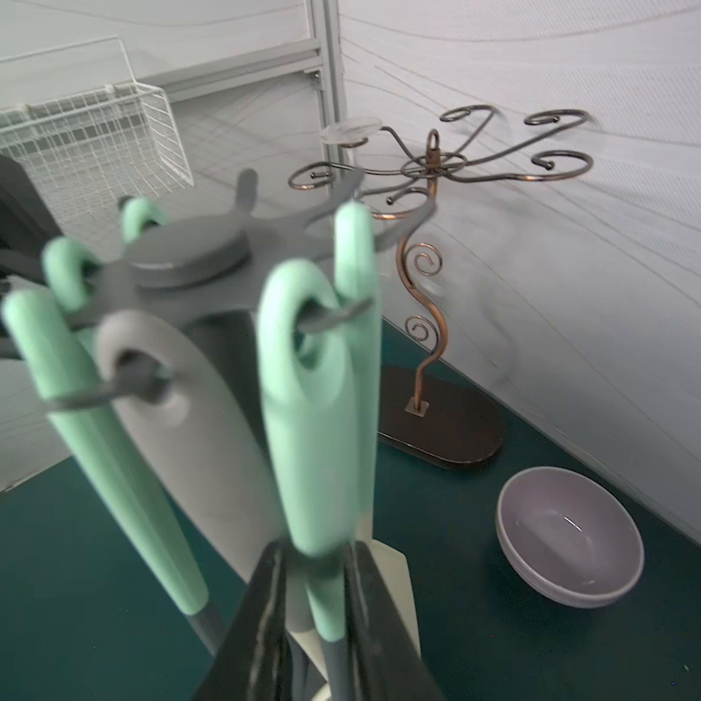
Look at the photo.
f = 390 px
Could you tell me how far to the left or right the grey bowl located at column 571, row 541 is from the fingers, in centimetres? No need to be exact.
That's 26 centimetres to the right.
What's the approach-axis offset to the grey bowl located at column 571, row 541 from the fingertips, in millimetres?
About 212 millimetres, forward only.
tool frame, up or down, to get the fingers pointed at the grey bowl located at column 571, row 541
Shift down.
